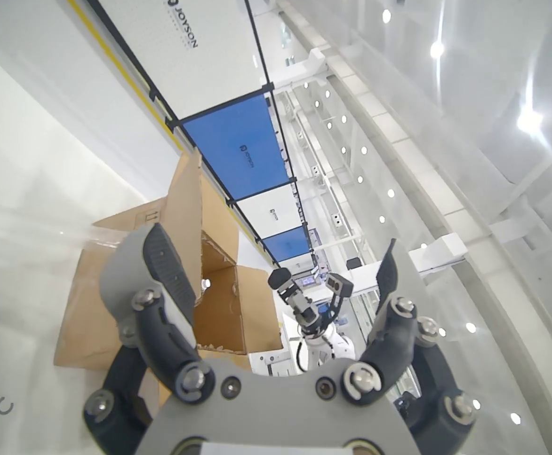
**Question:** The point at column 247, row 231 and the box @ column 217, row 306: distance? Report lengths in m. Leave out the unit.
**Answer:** 3.69

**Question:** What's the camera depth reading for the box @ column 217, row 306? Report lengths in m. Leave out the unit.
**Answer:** 0.58

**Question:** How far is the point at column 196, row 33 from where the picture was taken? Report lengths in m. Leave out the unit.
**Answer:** 1.79

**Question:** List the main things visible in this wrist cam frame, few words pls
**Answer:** gripper fingers, cardboard box, wall panels, robot arm, ceiling lights

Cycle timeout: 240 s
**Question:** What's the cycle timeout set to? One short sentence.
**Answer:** The cycle timeout is 240 s.

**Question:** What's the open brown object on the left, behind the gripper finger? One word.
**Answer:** box

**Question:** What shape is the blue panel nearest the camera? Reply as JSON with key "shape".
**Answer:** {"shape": "rectangle"}

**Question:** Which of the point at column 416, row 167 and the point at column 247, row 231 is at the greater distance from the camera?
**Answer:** point at column 416, row 167

